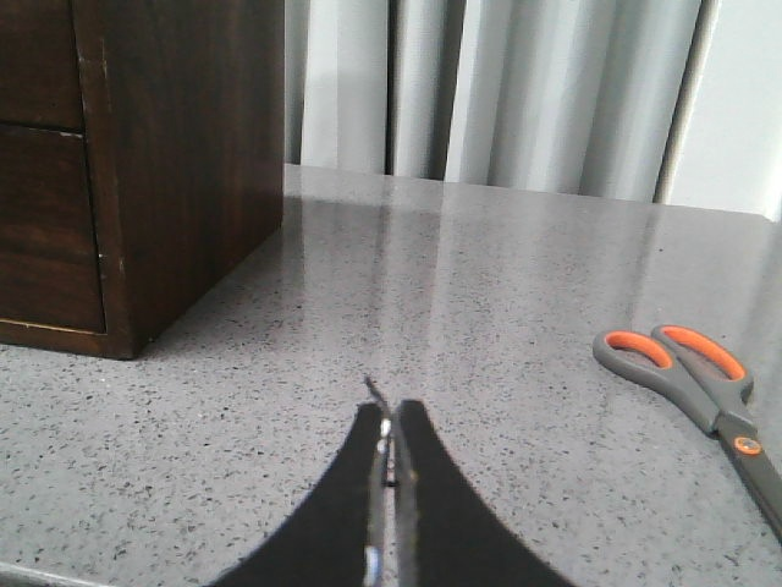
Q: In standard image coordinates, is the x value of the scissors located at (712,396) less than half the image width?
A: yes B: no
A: B: no
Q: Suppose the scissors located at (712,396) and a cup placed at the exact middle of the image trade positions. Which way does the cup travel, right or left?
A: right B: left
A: A: right
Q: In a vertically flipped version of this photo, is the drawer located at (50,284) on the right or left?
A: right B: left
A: B: left
